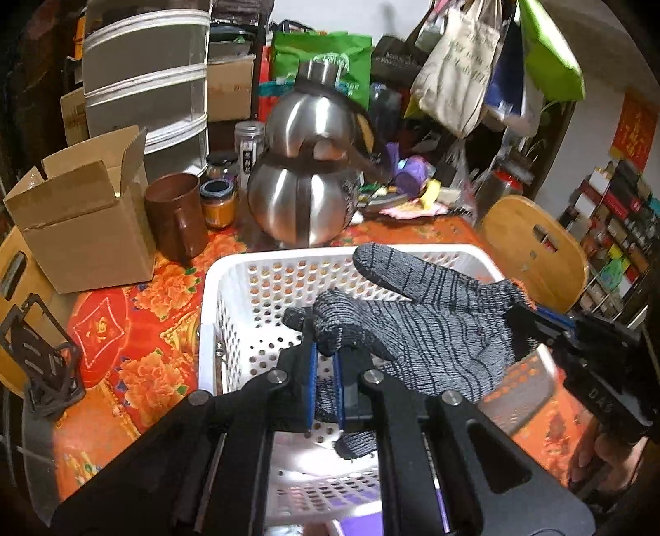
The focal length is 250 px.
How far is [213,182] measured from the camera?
0.391 metres

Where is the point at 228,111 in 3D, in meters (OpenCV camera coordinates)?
(-0.301, -0.481, 0.674)

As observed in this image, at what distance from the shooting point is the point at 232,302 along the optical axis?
229 millimetres

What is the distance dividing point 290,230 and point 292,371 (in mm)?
265

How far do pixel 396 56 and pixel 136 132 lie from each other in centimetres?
116.4

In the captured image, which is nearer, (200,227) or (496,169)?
(200,227)

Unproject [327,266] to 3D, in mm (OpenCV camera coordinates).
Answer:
(4, 5, 246)

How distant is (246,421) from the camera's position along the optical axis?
0.194 feet

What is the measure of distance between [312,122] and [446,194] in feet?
1.576

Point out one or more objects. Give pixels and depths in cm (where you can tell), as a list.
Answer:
- brown mug [176, 215]: 29.4 cm
- white perforated basket [231, 267]: 20.9 cm
- grey knitted glove [432, 329]: 14.4 cm
- cardboard box [82, 210]
- orange floral tablecloth [141, 329]: 26.5 cm

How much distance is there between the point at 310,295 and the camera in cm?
27.0

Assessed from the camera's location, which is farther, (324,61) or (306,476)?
(324,61)

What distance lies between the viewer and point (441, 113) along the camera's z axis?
61.1 centimetres

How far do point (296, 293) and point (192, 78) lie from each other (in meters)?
0.374

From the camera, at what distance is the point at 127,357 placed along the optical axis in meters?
0.233

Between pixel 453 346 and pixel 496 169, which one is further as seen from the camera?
pixel 496 169

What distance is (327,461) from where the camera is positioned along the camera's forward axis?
19.1 cm

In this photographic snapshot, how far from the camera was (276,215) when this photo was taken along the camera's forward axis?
330 millimetres
